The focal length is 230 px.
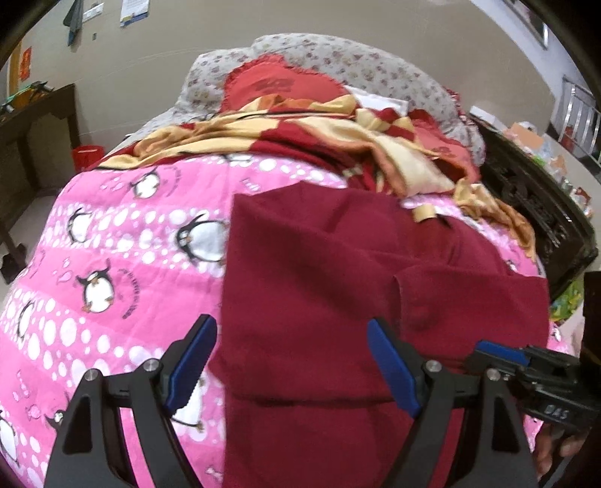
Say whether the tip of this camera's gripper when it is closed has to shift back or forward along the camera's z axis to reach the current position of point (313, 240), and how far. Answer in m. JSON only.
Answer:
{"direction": "forward", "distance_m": 0.035}

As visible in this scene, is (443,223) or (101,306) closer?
(101,306)

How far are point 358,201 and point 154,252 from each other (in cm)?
21.1

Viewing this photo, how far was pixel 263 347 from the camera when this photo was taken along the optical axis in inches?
5.77

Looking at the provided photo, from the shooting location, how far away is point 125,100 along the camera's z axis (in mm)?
795

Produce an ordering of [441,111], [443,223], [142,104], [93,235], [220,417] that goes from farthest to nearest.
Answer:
1. [142,104]
2. [441,111]
3. [443,223]
4. [93,235]
5. [220,417]

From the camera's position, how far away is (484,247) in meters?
0.228

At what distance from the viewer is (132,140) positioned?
0.480 m

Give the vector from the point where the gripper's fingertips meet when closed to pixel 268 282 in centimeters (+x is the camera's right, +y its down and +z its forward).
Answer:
(-1.7, -1.6, 4.1)

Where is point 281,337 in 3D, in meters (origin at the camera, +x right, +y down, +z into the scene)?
(-0.007, 0.055, 0.151)

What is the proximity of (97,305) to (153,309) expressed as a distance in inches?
2.19

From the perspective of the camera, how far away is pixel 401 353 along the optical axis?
80 millimetres

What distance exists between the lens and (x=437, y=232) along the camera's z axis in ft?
0.689

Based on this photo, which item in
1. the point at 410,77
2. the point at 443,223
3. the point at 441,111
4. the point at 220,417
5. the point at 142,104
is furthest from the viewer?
the point at 142,104

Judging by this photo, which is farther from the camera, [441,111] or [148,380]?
[441,111]

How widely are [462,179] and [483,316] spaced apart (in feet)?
0.917

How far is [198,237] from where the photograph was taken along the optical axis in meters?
0.201

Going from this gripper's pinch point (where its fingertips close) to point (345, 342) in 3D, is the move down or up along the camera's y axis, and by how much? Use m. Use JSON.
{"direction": "down", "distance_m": 0.025}

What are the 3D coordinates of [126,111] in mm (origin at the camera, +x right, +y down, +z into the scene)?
(-924, -815, 849)

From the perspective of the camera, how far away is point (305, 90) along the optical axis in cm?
49.7

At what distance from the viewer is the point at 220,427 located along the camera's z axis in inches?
4.92

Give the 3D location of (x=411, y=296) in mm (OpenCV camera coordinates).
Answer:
(99, 32, 168)

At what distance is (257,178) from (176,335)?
0.180m

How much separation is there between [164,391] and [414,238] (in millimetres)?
238

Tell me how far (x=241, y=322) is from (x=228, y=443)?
8.9 cm

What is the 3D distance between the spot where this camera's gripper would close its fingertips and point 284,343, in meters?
0.030
